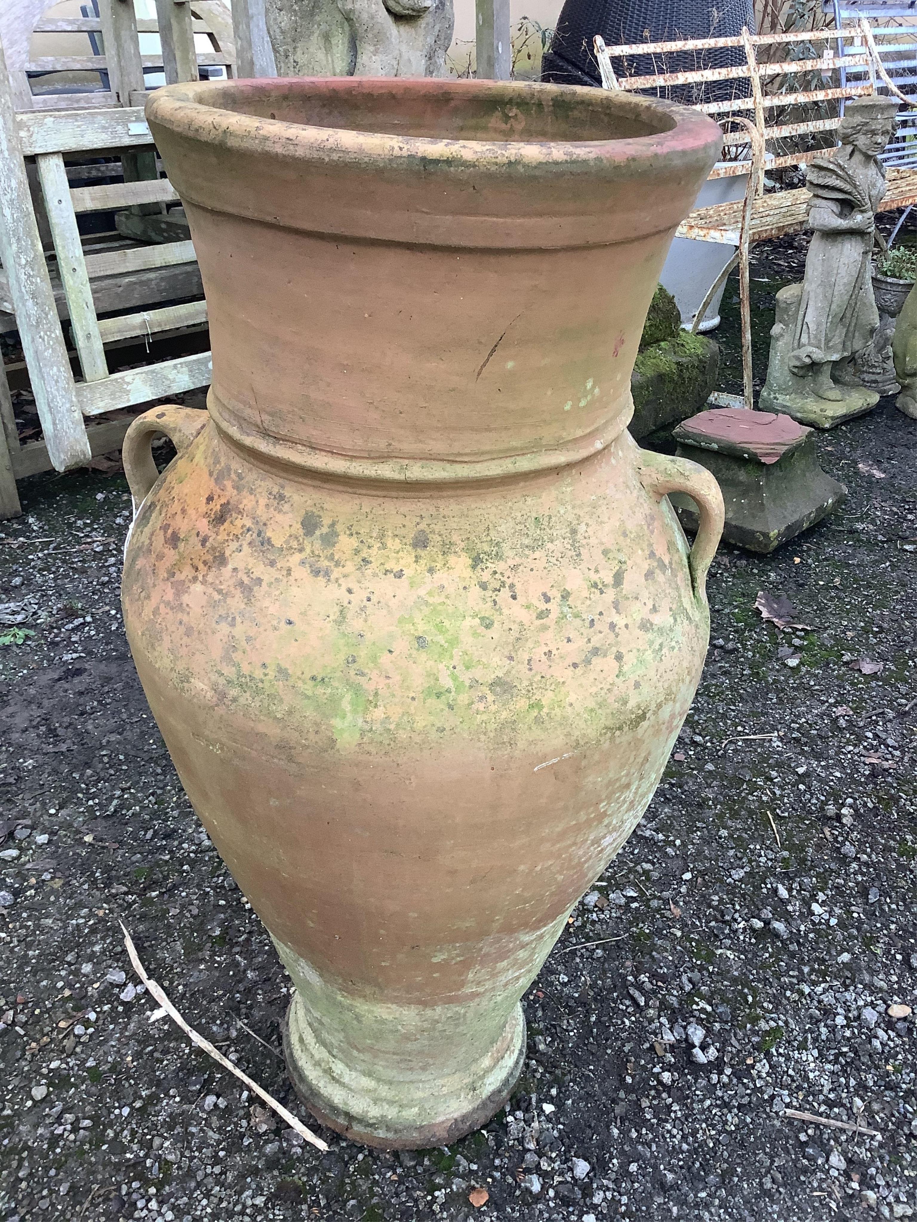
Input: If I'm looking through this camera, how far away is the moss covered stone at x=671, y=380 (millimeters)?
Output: 2630 mm
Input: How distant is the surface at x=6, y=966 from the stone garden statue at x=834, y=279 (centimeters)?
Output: 223.9 cm
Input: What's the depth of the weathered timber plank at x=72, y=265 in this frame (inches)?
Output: 86.5 in
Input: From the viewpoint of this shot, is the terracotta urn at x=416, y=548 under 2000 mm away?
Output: yes
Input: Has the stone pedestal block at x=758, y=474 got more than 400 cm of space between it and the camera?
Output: no
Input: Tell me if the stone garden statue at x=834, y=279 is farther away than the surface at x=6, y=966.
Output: yes
